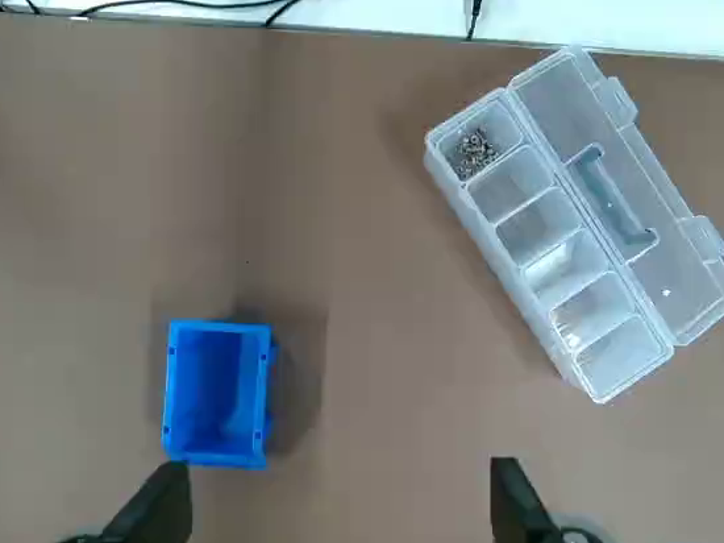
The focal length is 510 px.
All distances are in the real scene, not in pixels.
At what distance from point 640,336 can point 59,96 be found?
2.516 feet

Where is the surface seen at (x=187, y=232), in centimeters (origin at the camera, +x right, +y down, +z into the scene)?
(-22.1, -4.9, 65.4)

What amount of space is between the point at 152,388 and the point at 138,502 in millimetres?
582

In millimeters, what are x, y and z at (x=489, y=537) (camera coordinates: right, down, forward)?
(162, 339, 636)

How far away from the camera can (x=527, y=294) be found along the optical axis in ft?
1.853

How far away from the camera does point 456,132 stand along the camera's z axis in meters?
0.587

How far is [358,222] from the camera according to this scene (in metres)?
0.651

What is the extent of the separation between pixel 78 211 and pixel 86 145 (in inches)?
3.34

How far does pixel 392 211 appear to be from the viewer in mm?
651

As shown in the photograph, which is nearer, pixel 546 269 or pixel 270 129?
pixel 546 269

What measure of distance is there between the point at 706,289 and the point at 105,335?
74.1 centimetres

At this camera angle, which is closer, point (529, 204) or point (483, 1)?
point (529, 204)

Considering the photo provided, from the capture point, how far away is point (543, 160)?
55.6cm

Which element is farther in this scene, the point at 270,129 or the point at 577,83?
the point at 270,129

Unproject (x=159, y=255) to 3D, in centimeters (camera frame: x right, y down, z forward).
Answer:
(-25.7, -2.1, 65.3)

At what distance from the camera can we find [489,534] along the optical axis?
636mm

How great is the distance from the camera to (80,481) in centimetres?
64.4

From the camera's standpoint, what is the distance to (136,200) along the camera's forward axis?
25.81 inches

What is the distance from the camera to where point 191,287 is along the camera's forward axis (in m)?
0.651

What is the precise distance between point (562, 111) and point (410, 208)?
0.225m

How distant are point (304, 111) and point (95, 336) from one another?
1.285 ft
